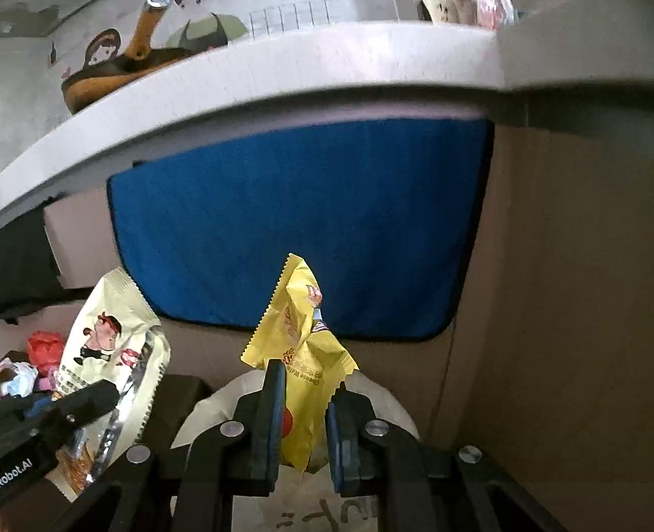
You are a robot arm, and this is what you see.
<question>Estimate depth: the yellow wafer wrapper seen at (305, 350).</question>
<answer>10.9 centimeters</answer>
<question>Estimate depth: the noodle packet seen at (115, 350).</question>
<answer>15.6 centimeters</answer>
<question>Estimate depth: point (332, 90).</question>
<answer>23.0 centimeters</answer>
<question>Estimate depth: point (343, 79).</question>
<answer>19.9 centimeters</answer>
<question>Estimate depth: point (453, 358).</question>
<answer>32.6 centimeters</answer>
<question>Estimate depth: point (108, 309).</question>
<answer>16.0 centimeters</answer>
